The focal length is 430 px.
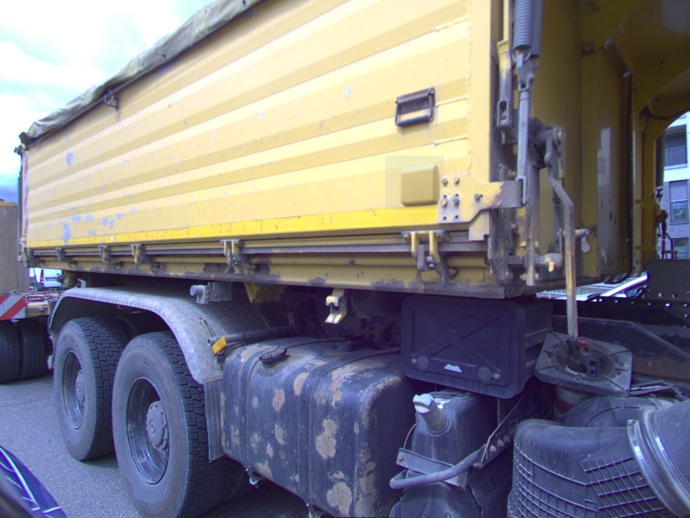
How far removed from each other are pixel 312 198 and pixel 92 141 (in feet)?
5.99

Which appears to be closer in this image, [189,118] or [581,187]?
[581,187]

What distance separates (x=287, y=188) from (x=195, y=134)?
0.41 m

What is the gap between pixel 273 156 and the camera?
6.25ft

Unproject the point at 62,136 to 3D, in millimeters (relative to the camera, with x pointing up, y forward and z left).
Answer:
(881, 3243, 2090)

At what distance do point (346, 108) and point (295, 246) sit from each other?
50 cm

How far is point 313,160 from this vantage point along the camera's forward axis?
1.83 metres

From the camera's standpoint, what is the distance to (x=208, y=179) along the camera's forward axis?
1.65 m

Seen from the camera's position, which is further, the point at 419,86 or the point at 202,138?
the point at 202,138

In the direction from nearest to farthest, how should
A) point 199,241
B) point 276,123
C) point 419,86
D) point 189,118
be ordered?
point 419,86 < point 276,123 < point 189,118 < point 199,241

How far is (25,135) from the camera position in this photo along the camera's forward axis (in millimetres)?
3963

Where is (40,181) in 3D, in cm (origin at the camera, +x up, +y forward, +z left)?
(61, 359, 249)

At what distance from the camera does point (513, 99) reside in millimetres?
1025

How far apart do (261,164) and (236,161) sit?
0.28 m

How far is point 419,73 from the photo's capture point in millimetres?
1228

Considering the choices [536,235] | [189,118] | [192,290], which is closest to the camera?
[536,235]

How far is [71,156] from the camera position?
311 centimetres

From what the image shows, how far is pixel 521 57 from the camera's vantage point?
39.6 inches

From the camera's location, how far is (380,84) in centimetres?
130

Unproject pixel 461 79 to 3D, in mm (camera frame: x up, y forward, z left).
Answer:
(462, 1127, -309)

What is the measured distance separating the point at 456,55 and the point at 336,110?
0.45 meters

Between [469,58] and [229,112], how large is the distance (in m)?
0.86

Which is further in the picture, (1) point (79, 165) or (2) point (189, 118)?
(1) point (79, 165)
